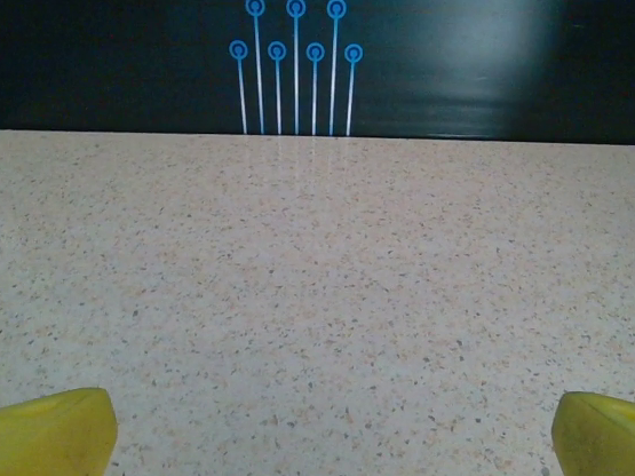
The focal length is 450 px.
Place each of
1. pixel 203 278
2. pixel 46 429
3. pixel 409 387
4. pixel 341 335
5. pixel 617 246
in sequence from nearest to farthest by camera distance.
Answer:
pixel 46 429, pixel 409 387, pixel 341 335, pixel 203 278, pixel 617 246

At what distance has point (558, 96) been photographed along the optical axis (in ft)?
1.505

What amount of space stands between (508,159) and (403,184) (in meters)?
0.127

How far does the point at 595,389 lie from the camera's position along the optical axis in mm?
256

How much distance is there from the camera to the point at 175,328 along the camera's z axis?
28.4cm

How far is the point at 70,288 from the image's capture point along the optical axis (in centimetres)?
30.8

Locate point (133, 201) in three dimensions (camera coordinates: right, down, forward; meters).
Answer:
(-0.158, -0.031, 0.386)

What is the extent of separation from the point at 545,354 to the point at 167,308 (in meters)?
0.246

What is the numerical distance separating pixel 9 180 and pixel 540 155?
51.8cm

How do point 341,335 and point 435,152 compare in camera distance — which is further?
point 435,152

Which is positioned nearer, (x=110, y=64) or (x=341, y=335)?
(x=341, y=335)

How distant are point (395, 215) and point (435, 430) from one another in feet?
0.619

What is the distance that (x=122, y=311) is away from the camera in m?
0.294

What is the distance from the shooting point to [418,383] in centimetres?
25.7

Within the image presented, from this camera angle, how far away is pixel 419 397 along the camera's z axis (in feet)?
0.822

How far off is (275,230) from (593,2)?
356mm

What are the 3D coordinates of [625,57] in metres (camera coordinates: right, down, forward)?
(0.303, -0.177, 0.433)

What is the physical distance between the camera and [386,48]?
1.409 feet

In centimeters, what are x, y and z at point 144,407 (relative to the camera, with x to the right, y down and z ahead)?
(-9.5, 9.4, 24.3)

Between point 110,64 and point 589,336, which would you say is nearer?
point 589,336

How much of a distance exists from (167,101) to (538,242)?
377 millimetres

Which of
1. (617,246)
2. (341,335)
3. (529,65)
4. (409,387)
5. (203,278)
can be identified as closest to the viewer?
(409,387)

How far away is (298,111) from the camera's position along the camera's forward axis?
1.537ft
